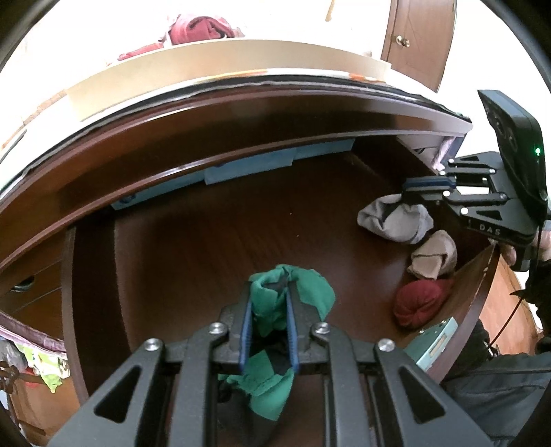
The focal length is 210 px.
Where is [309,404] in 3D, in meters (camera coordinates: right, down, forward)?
(0.033, 0.141, 0.131)

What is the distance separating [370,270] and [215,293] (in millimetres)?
162

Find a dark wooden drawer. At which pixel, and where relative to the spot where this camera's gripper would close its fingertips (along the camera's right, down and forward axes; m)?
(207,233), offset (-0.067, -0.036, 0.091)

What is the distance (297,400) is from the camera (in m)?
0.13

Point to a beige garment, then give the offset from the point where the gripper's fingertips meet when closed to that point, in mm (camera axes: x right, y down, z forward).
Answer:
(433,258), offset (188, -8, 55)

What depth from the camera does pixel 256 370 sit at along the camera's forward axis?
9.5cm

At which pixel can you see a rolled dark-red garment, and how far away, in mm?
(416, 303), 156 mm

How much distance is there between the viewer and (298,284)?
0.12m

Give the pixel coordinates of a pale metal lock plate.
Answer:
(433, 347)

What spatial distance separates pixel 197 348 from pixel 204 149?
117 millimetres

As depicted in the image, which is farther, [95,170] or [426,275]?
[426,275]

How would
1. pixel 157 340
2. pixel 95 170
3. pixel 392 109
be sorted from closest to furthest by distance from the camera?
pixel 157 340 < pixel 95 170 < pixel 392 109

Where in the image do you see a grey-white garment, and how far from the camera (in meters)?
[396, 224], 0.207 meters

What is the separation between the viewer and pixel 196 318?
0.552 ft

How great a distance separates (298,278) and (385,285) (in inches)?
5.38

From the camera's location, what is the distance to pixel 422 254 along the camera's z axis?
20.3cm

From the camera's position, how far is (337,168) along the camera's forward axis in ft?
1.01

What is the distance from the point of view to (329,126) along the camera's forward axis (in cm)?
15.9

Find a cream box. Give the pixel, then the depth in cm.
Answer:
(224, 65), 10.8 cm

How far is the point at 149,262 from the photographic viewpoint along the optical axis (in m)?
0.20

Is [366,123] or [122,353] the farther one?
[366,123]

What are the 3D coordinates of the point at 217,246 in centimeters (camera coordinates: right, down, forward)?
(-5.4, 1.2, 21.3)

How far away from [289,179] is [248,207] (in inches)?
2.99
